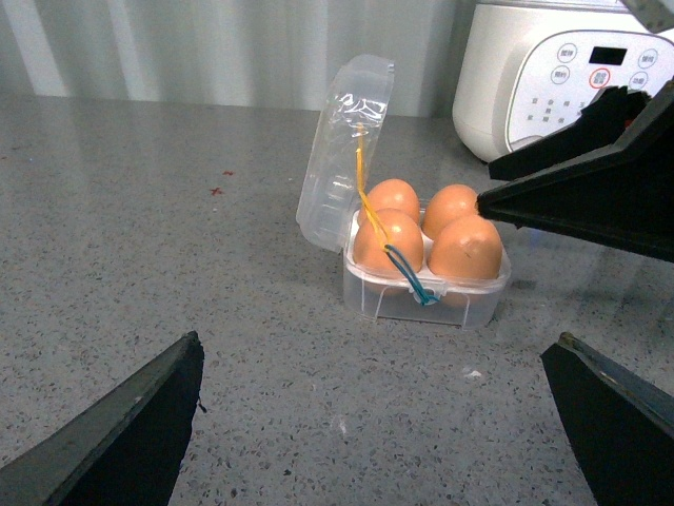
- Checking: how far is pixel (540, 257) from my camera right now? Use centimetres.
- Roughly 33.5 centimetres.
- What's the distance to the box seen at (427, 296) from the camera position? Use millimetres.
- Roughly 235 millimetres.
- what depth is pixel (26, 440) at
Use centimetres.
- Roughly 18.3 centimetres.
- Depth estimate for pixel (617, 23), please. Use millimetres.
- Roughly 377 millimetres.
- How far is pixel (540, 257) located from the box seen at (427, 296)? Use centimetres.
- Roughly 15.2 centimetres.
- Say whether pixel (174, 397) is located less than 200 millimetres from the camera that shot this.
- Yep.
